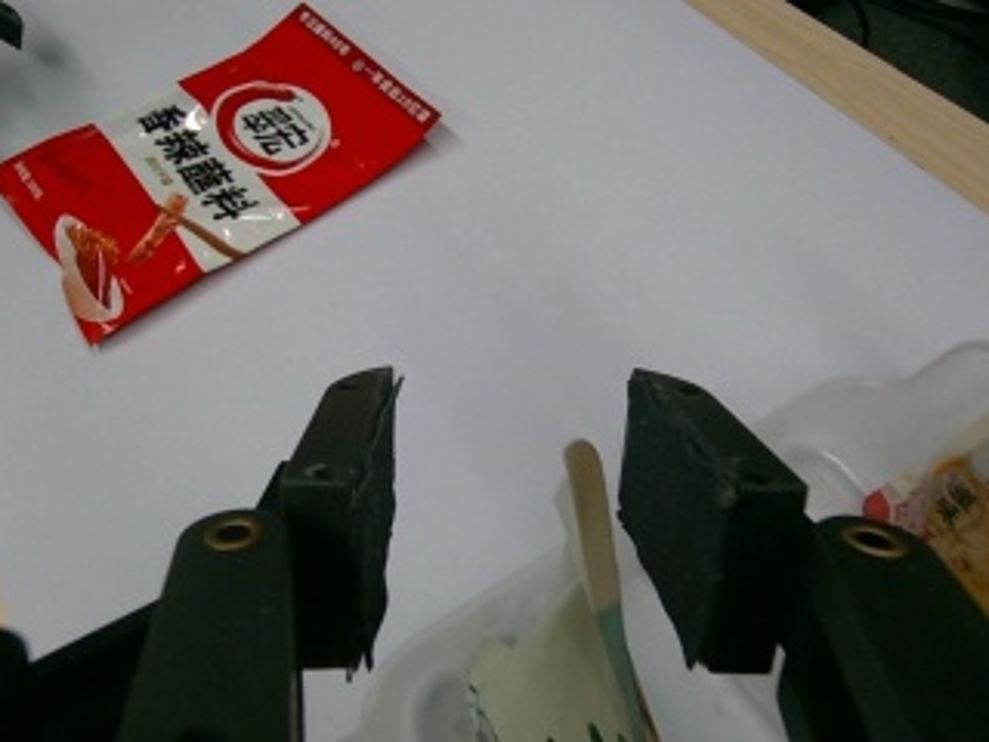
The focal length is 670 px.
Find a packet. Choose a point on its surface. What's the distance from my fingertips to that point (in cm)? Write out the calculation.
Where the fingertips would meet: at (497, 411), depth ≈ 11.2 cm
Packet: at (152, 196), depth ≈ 37.0 cm
Forward = object depth - fingertip depth = 37.0 - 11.2 = 25.8 cm
Right of the fingertips ≈ -17.0 cm
Down from the fingertips ≈ -10.4 cm
Total distance = sqrt(forward^2 + right^2 + down^2) = sqrt(25.8^2 + (-17.0)^2 + (-10.4)^2) = 32.6 cm
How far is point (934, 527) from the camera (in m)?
0.215
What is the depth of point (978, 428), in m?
0.200
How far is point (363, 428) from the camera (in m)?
0.084
